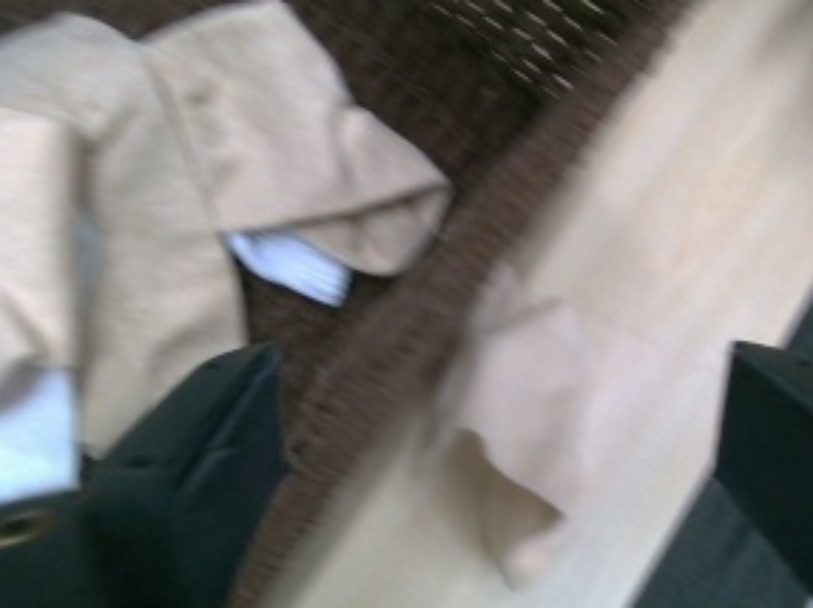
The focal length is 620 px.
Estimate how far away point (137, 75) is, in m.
0.21
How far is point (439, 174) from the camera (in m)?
0.24
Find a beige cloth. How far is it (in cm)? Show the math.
Pixel: (510, 399)
Edge pixels: (508, 271), (516, 586)
Apparent size = √((516 − 508)² + (586 − 271)²) = 315 px
True size ≈ 13.8 cm
Distance from the camera = focal length × true size / apparent size = 620 × 13.8 / 315 = 27.2 cm
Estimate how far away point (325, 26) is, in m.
0.26
